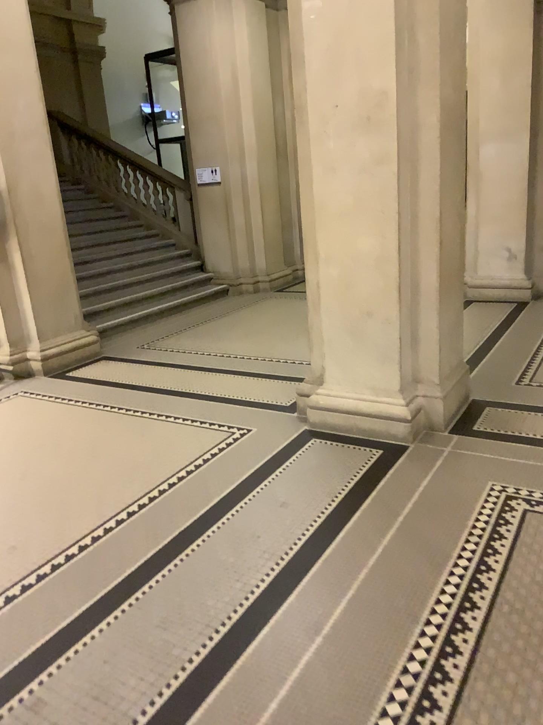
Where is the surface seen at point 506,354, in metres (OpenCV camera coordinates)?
(1.92, 0.00, 4.88)

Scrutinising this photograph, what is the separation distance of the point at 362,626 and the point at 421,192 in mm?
2365

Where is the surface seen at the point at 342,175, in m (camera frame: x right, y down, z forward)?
(0.41, -1.03, 3.45)

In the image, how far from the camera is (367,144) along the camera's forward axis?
3338 mm

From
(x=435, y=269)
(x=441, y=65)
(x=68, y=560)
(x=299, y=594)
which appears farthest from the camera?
(x=435, y=269)

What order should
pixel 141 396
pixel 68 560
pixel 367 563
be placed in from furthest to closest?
1. pixel 141 396
2. pixel 68 560
3. pixel 367 563

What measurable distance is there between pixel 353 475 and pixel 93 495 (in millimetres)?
1438

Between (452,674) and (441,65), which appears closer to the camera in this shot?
(452,674)

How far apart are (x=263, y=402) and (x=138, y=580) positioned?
2.13 meters

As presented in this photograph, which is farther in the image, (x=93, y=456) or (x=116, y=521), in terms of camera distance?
(x=93, y=456)

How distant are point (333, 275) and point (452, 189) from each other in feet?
2.96

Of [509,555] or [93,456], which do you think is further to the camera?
[93,456]

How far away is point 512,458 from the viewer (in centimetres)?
332

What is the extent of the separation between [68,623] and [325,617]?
3.26 feet

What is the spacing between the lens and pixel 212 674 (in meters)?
2.03

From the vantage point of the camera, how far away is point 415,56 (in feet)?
10.6

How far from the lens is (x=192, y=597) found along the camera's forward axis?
2.42m

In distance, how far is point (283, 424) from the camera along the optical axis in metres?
4.11

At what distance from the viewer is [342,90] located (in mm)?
3326

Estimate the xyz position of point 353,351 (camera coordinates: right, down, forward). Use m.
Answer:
(0.52, -0.02, 3.74)

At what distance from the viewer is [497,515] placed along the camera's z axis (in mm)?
2799

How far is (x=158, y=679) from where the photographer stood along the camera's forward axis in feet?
6.63

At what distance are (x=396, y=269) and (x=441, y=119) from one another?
859 mm
